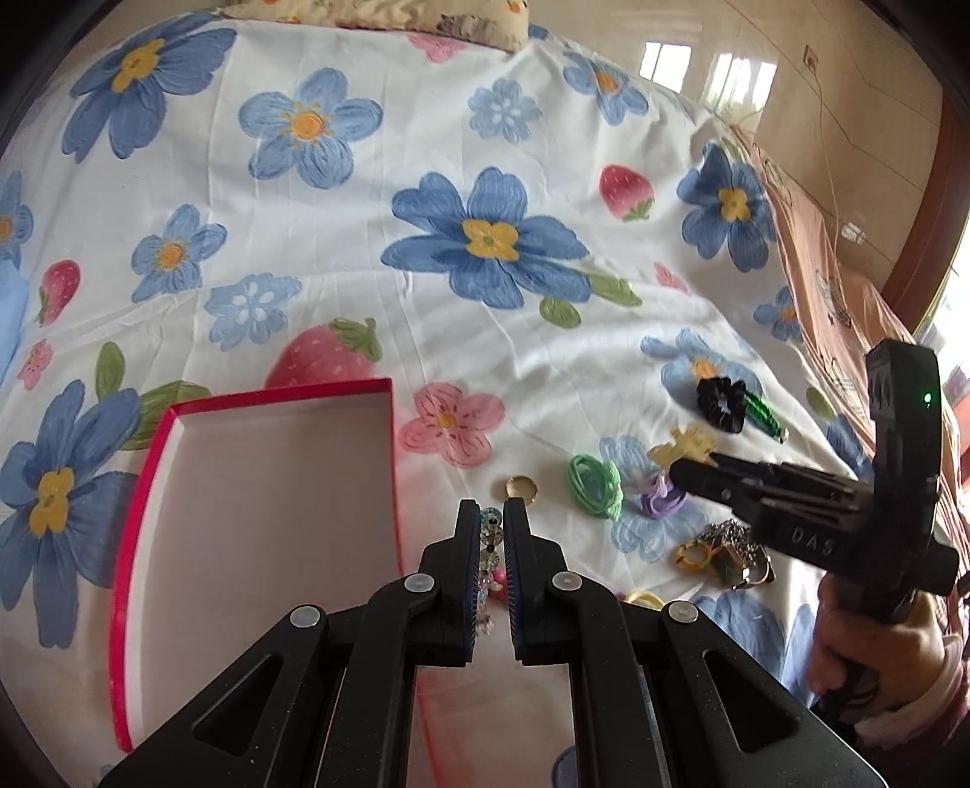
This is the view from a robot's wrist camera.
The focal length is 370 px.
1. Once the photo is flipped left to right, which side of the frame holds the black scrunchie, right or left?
Left.
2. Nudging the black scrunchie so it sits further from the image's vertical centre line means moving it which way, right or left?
Right.
